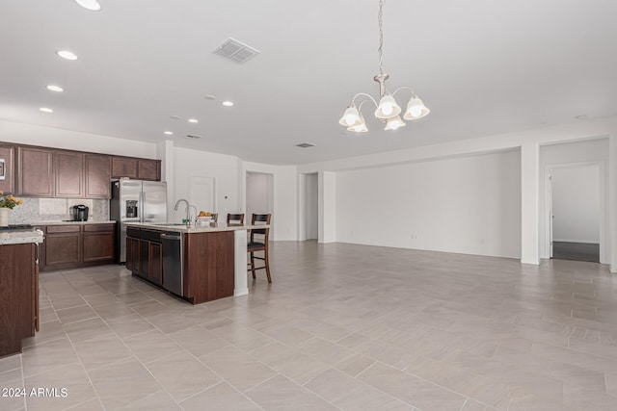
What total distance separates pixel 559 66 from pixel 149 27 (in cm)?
428

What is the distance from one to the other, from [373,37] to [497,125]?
14.1ft

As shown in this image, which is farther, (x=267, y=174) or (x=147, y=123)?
(x=267, y=174)

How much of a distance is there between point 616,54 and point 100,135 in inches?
331

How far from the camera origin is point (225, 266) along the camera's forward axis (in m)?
3.84

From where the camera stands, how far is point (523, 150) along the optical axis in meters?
6.18

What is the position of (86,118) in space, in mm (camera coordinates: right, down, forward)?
(-3938, -1538, 5332)

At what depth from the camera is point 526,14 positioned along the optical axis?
246cm

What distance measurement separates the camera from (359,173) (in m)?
9.74

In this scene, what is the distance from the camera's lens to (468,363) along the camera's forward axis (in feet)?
7.23

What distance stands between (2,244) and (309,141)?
5688 mm

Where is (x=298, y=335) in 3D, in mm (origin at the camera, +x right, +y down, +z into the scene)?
(-91, 1167, 2697)

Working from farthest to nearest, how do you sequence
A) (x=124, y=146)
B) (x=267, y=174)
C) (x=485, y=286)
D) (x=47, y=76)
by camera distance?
(x=267, y=174)
(x=124, y=146)
(x=485, y=286)
(x=47, y=76)

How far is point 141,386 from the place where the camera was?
1.91 metres

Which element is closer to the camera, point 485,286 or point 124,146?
point 485,286

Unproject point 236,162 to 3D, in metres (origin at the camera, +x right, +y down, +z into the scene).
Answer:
(-2.15, -1.30, 9.02)

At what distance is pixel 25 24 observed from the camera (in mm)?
2582

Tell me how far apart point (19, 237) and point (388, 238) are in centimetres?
812

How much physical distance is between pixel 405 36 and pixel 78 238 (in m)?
6.41

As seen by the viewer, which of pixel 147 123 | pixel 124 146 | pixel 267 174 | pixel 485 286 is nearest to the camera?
pixel 485 286

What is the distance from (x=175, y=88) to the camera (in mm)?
3943

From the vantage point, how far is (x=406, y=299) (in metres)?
3.77
